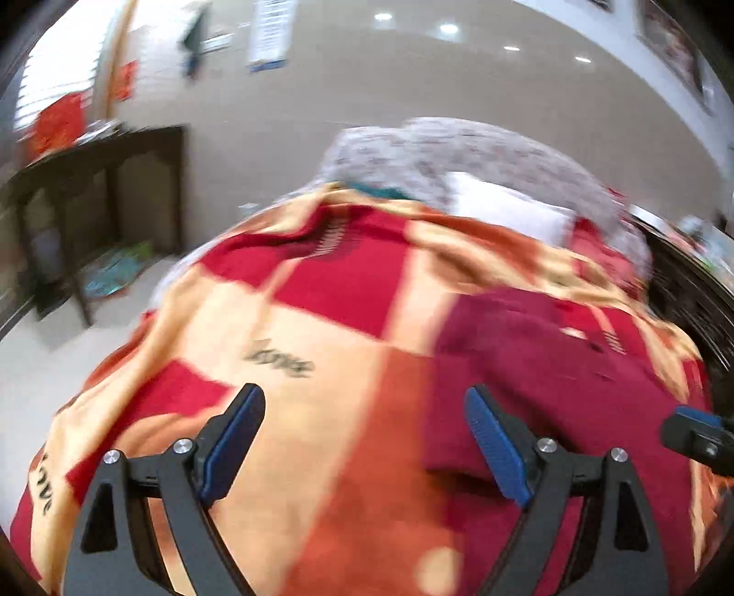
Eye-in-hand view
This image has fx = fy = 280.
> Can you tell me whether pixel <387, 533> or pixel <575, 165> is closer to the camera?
Pixel <387, 533>.
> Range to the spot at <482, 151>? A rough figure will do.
73 centimetres.
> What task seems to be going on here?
A piece of clothing lying on a bed seems to be being folded or picked up.
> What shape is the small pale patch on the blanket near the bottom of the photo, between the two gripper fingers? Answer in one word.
Round
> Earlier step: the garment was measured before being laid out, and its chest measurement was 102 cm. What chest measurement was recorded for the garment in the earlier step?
102 cm
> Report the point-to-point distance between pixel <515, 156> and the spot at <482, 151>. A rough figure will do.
12 centimetres.
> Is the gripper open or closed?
The gripper is open.
